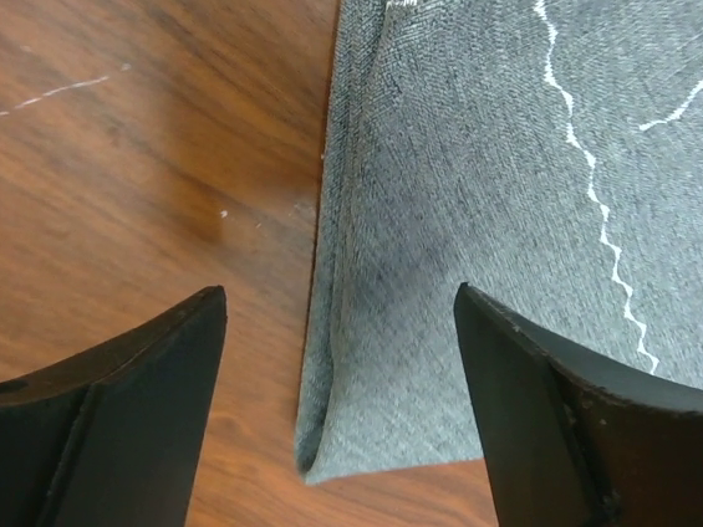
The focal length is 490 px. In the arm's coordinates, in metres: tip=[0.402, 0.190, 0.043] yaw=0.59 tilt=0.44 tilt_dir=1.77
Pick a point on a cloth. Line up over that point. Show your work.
Cloth: pixel (528, 147)
Going straight down, the gripper lands at: (331, 269)
Offset right in the image ≈ 0.061 m
Offset up in the image ≈ 0.040 m
Image right, in the arm's axes = (cos(yaw), sin(yaw)) = (cos(0.59), sin(0.59)) = (0.831, 0.556)
Image up, in the arm's axes = (-sin(yaw), cos(yaw)) = (-0.556, 0.831)
Move = offset right * image right + offset up * image up = 0.061 * (0.831, 0.556) + 0.040 * (-0.556, 0.831) = (0.028, 0.067) m
Goal = tip + move = (0.402, 0.190) + (0.028, 0.067) = (0.430, 0.257) m
Distance to move = sqrt(0.028^2 + 0.067^2) = 0.073 m
Lined up before moving (within 0.02 m)? 0.073 >= 0.02, so no
